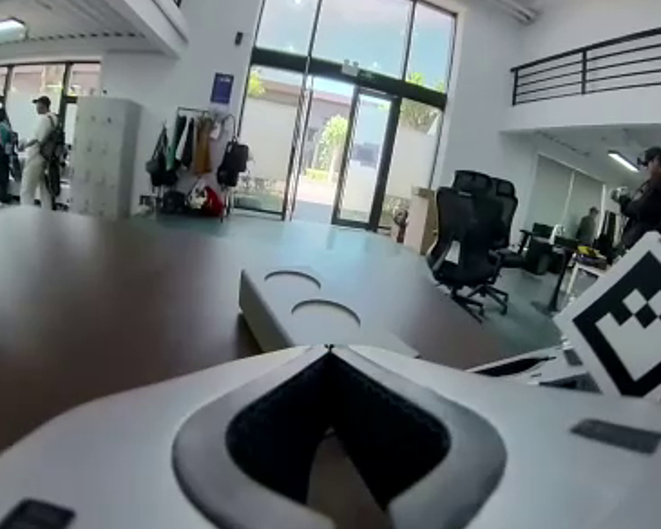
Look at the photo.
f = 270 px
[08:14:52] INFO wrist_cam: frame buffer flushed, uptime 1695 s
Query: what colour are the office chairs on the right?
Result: the office chairs are black.
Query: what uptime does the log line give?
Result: 1695 s
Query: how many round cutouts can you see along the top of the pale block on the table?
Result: there are two round cutouts.
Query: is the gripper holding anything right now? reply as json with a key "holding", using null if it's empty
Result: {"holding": null}
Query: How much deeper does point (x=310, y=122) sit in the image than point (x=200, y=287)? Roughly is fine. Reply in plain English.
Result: Along the viewing axis, point (x=310, y=122) lies beyond point (x=200, y=287) by 3.7 m.
